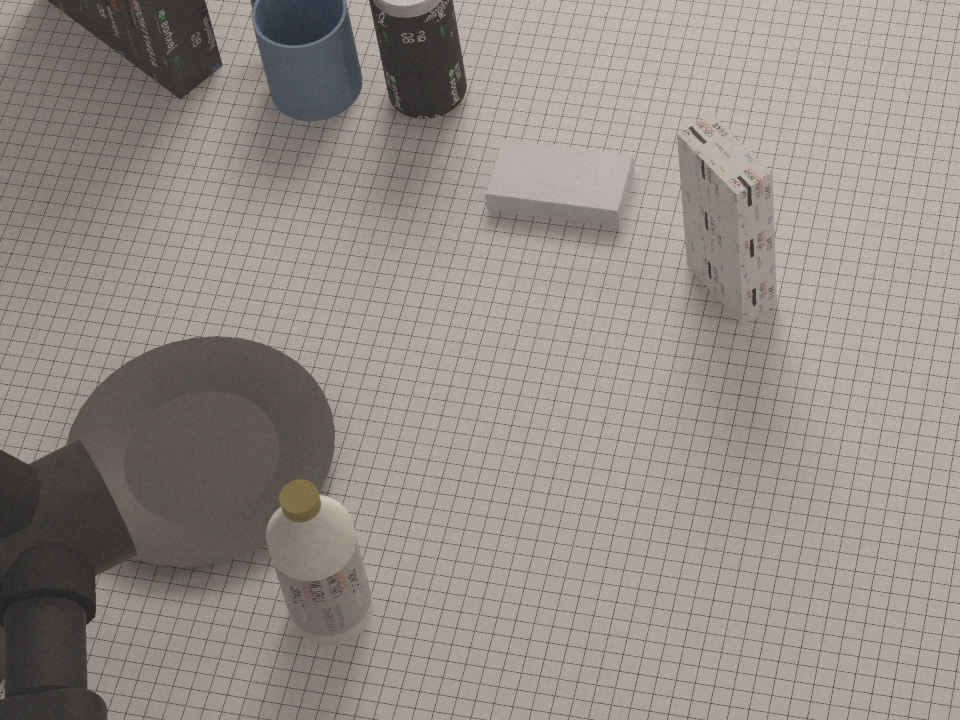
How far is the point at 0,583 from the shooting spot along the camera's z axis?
6.810 feet

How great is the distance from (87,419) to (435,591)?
342 millimetres

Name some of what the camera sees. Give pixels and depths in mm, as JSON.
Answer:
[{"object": "box", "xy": [728, 218], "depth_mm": 2288}, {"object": "bottle", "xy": [319, 565], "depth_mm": 2160}]

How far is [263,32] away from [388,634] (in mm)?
599

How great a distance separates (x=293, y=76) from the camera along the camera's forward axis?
2.519 metres

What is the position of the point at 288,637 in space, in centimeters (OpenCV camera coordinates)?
(-15.2, 22.0, 226.5)

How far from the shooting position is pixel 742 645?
2.218 m

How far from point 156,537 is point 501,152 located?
46.5 cm

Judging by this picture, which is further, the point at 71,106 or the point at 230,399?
the point at 71,106

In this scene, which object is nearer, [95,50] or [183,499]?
[183,499]

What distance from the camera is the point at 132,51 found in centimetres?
260.8

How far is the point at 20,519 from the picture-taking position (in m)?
2.074

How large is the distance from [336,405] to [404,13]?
34.2 centimetres

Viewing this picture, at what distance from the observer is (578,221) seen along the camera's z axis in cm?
247.0

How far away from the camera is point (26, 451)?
7.855 feet

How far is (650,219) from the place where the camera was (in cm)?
246.5

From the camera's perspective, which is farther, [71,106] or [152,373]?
[71,106]

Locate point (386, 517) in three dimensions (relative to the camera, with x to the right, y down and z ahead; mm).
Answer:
(-76, 128, 2319)
